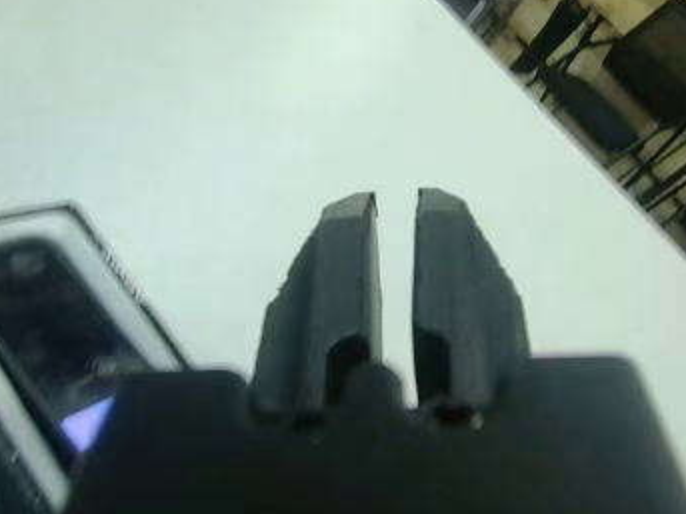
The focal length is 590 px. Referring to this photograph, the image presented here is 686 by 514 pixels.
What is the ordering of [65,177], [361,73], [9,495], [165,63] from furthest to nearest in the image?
[361,73] → [165,63] → [65,177] → [9,495]

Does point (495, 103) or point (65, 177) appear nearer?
point (65, 177)

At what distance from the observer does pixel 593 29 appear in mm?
2544

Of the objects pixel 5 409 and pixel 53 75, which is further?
pixel 53 75

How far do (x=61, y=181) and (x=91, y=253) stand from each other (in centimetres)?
5.4

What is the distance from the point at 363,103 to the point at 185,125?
0.484 ft

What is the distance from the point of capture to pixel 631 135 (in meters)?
2.36

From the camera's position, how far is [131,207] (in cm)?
22.5

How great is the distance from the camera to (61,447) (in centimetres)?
14.1

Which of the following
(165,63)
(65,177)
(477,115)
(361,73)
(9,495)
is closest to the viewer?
(9,495)

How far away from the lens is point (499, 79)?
588 millimetres

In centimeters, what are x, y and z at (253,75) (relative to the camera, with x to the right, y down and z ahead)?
(-5.0, -10.1, 33.0)

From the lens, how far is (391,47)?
0.48 metres

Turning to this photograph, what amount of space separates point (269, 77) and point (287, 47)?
0.157 ft

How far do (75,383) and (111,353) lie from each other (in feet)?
0.04

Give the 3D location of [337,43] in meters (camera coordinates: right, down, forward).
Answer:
(-0.004, -0.154, 0.423)

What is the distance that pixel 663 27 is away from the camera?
97.23 inches

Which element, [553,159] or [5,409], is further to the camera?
[553,159]

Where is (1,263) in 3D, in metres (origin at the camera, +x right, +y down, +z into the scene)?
(-0.087, 0.001, 0.160)

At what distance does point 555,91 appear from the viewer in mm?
2329

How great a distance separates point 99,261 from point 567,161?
1.555 ft

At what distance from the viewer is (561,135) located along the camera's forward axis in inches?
23.03
